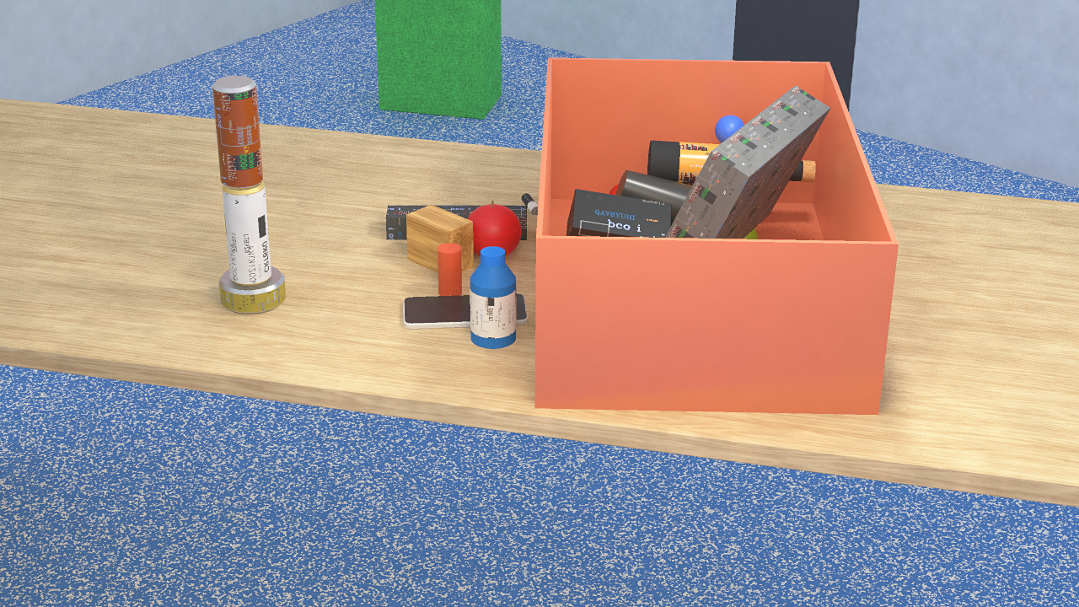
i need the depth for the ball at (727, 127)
Estimated at 2.34 meters.
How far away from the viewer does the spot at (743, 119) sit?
Estimated at 2.42 meters.
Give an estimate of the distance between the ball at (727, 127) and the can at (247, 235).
About 0.69 meters apart.
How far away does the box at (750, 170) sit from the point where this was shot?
1.99 meters from the camera.
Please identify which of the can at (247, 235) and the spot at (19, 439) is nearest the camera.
Should be the can at (247, 235).
